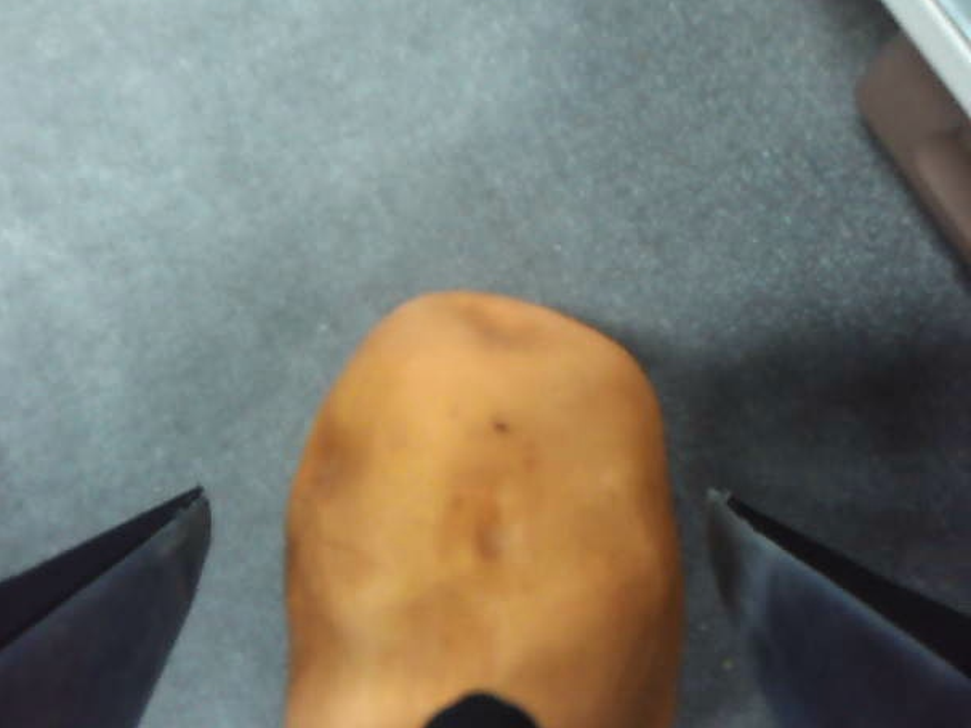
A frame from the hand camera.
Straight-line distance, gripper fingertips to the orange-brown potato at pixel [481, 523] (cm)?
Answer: ~4.1 cm
